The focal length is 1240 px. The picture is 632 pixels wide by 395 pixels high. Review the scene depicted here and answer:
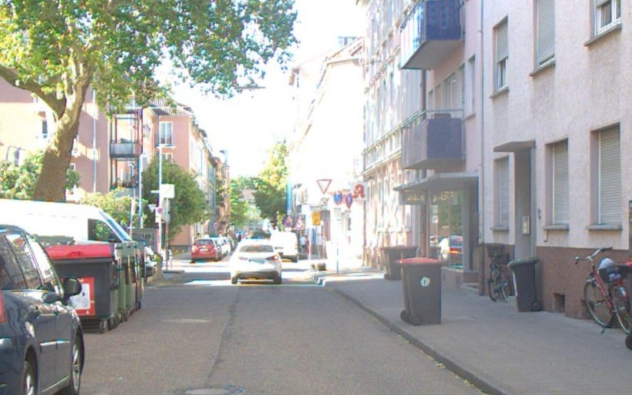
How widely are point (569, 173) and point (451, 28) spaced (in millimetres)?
10475

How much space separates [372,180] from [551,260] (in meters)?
33.5

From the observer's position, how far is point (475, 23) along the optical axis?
96.4 feet

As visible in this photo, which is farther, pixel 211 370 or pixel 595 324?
pixel 595 324

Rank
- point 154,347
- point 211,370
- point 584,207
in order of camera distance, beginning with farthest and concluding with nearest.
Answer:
point 584,207 → point 154,347 → point 211,370

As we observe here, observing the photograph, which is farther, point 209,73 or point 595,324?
point 209,73

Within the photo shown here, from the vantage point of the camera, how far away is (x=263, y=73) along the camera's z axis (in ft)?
176

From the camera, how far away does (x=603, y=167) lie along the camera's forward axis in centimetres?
1951

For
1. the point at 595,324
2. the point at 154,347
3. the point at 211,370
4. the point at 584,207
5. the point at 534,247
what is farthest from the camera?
the point at 534,247

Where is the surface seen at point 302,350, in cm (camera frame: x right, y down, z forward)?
(-18, 198, 1685)

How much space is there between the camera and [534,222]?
2317 cm

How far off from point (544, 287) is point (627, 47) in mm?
6165

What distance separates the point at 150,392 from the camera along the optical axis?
481 inches

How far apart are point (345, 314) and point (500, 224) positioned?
448cm

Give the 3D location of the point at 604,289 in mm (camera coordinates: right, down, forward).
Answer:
(4199, 1279, 18195)

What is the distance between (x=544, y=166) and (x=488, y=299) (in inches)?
151

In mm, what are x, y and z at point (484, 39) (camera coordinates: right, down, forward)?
(3805, -3407, 28368)

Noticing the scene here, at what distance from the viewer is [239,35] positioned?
161 ft

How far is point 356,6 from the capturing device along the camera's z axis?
197 ft

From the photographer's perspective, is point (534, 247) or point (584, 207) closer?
point (584, 207)

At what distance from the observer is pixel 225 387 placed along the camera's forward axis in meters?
12.6

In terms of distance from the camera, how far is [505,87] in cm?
2580

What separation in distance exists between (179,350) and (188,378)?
3.43 meters
